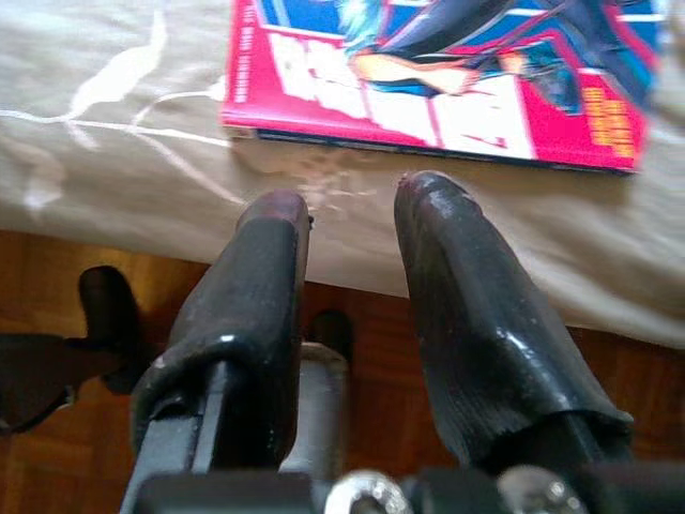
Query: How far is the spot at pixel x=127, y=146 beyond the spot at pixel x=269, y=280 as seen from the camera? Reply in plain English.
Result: It's 177 mm deeper.
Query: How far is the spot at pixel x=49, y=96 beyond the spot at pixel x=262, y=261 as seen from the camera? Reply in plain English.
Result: It's 173 mm deeper.
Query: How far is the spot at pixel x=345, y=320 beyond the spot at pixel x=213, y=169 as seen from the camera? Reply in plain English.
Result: It's 447 mm deeper.
